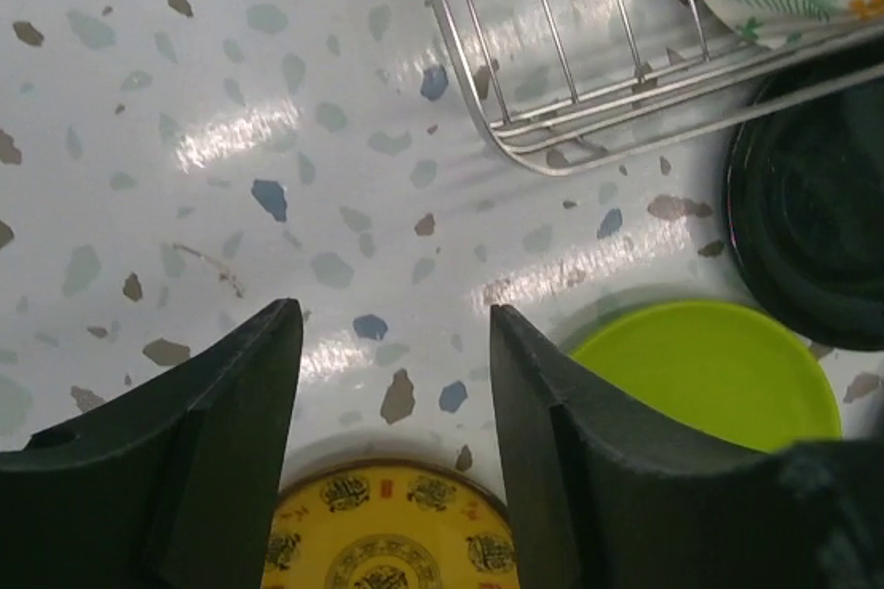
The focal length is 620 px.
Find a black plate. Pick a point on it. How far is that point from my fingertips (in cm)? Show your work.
Where the fingertips would meet: pixel (393, 314), depth ≈ 14.8 cm
Black plate: pixel (827, 174), depth ≈ 29.0 cm
Ahead = object depth - fingertip depth = 29.0 - 14.8 = 14.2 cm
Right of the fingertips ≈ 19.6 cm
Down from the fingertips ≈ -4.1 cm
Distance = √(ahead² + right² + down²) = √(14.2² + 19.6² + (-4.1)²) = 24.5 cm
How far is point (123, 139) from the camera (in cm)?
27.1
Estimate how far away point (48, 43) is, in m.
0.27
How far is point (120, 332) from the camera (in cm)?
27.9
